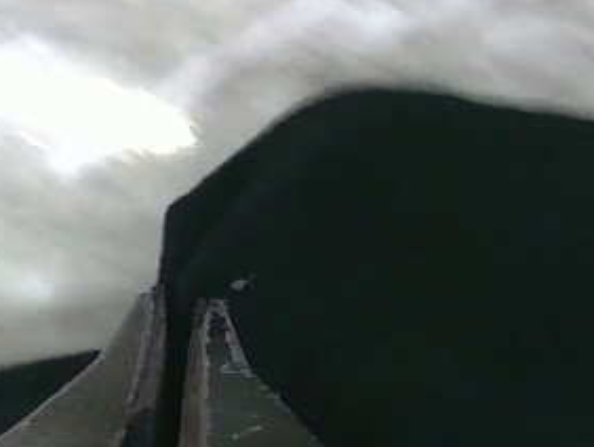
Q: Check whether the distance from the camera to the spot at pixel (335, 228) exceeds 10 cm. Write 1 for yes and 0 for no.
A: 1
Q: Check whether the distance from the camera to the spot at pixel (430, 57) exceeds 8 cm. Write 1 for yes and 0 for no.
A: 1
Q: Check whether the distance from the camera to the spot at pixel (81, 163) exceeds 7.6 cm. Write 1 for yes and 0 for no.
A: 1
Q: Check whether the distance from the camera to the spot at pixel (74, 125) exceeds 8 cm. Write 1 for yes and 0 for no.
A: 1
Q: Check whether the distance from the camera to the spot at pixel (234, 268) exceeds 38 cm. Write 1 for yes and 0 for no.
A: 0
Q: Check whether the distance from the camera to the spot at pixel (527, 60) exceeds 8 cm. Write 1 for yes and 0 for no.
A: 1
